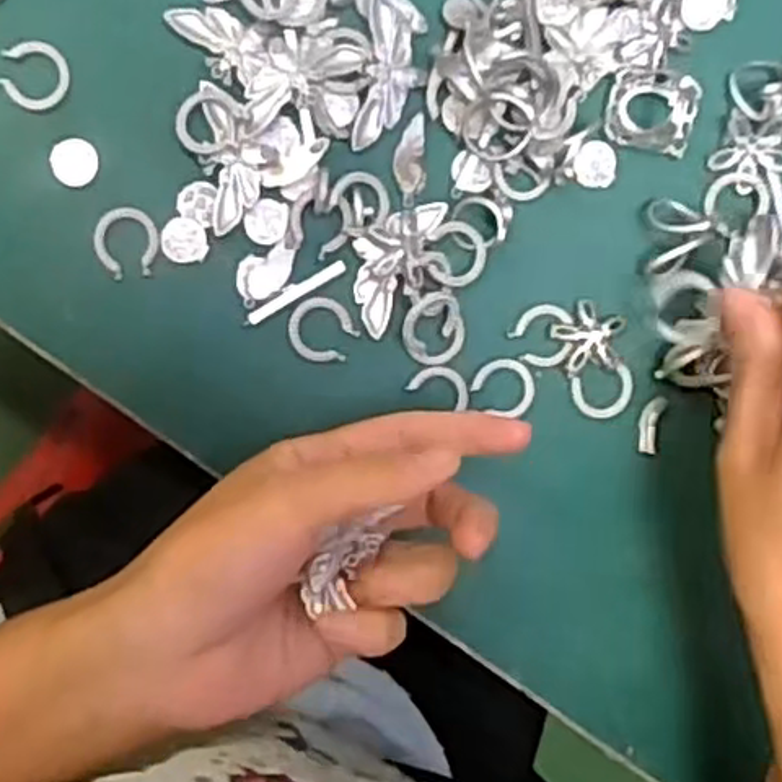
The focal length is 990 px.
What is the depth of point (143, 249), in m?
0.33
